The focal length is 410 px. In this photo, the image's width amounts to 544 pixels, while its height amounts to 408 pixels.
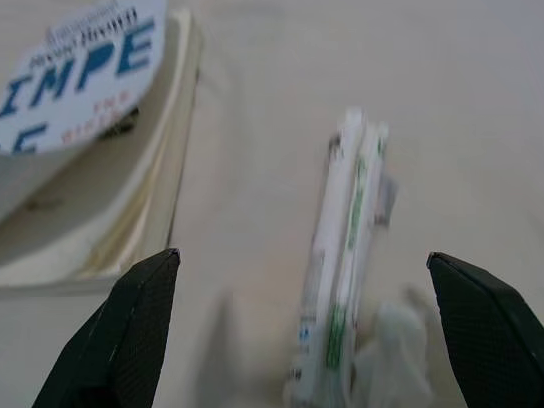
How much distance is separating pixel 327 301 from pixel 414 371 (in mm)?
37

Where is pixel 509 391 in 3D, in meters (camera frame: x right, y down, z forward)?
(0.042, 0.033, 0.071)

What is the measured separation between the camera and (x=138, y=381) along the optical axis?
0.07 metres

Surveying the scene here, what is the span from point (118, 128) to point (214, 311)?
0.364ft

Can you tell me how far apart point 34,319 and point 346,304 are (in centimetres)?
14.1

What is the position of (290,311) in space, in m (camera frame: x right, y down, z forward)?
(0.007, 0.042, 0.160)

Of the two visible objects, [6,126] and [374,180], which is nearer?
[374,180]

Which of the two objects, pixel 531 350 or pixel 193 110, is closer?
pixel 531 350

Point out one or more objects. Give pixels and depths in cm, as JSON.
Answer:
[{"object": "wrapper", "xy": [340, 278], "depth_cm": 15.9}]

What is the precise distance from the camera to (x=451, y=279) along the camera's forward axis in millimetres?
97

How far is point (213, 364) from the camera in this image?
15.6cm

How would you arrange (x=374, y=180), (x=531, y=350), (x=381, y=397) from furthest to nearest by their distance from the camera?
(x=374, y=180) > (x=381, y=397) > (x=531, y=350)

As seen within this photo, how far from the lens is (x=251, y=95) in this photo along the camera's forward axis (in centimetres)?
23.7

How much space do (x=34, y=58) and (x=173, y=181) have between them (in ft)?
0.59

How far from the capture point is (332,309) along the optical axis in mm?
148

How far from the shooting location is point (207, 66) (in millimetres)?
262

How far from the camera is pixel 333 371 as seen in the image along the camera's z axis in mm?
133

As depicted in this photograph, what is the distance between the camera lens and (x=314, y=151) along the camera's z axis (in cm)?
20.3
